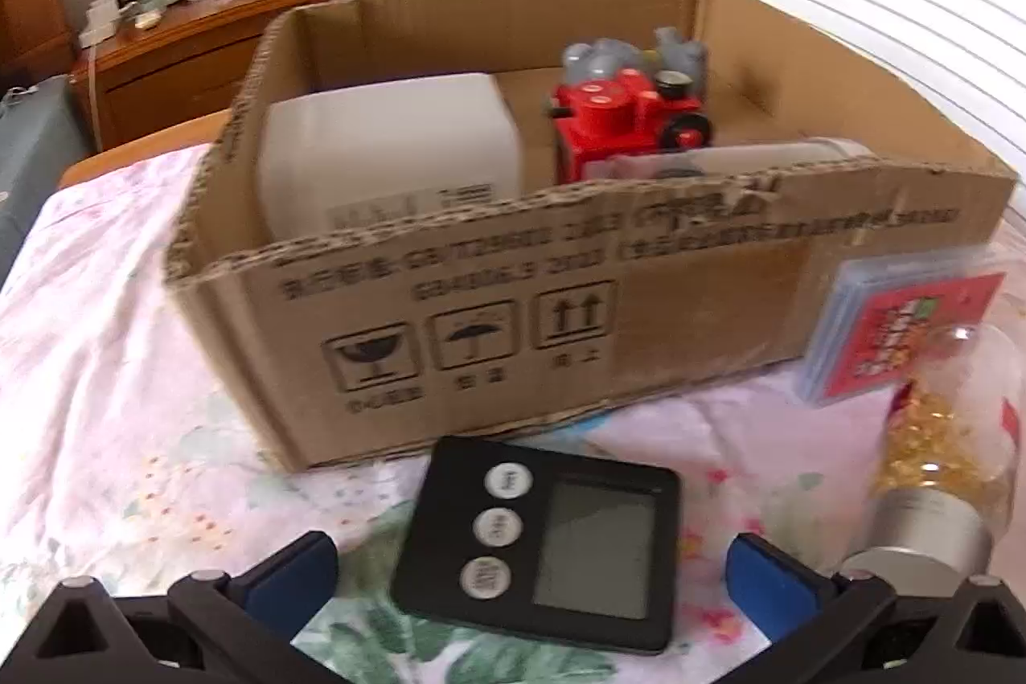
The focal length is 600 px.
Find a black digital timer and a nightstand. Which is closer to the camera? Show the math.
Black digital timer: at (540, 546), depth: about 14.6 cm
Nightstand: at (194, 57), depth: about 76.4 cm
Comparison: 14.6 < 76.4
Closer to the camera: black digital timer
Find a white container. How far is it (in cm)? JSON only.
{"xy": [387, 146], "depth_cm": 17.1}
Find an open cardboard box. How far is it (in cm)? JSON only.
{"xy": [540, 290], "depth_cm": 13.3}
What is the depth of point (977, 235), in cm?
15.8
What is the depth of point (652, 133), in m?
0.181
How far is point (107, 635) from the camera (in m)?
0.067
